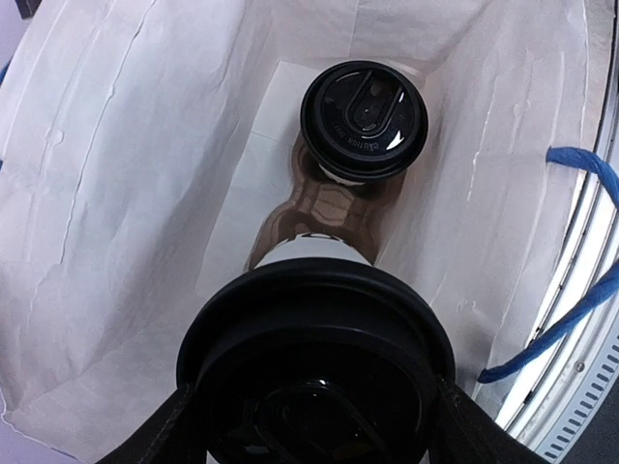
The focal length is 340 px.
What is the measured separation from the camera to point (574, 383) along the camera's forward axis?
24.6 cm

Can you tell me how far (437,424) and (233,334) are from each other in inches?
2.49

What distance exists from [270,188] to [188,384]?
315mm

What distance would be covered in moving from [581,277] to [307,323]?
0.324 meters

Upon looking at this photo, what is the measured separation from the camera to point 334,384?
0.268 feet

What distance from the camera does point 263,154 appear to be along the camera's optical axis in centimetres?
39.8

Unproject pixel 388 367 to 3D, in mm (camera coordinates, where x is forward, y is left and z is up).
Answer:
(80, -20, -34)

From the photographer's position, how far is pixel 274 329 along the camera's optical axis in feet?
0.254

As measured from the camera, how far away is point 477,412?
0.226ft

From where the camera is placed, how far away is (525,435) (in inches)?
10.20

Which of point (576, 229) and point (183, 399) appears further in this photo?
point (576, 229)

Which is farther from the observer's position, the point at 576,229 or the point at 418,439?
the point at 576,229

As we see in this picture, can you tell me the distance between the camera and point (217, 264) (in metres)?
0.408

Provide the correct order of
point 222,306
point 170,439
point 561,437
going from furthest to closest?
point 561,437 → point 222,306 → point 170,439

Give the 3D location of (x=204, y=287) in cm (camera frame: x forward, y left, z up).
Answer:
(41.1, 13.2, -6.9)

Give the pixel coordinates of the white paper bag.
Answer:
(116, 193)

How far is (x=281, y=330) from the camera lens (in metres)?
0.077

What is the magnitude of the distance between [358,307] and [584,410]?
13.77 inches
